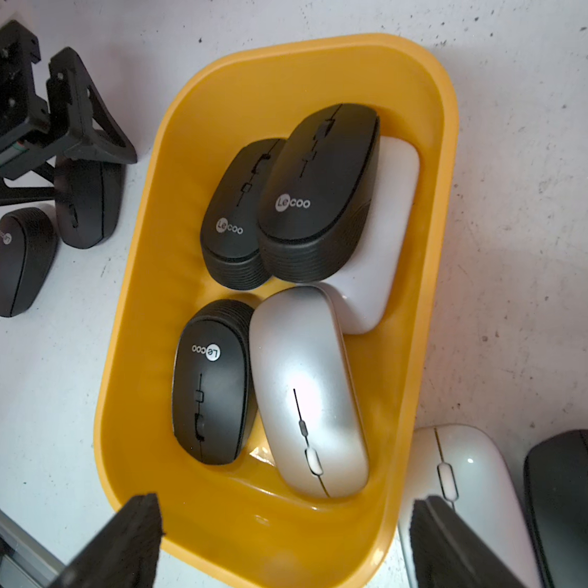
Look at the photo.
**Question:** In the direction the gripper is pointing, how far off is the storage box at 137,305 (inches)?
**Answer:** 5.1 inches

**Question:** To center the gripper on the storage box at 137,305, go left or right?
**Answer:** Left

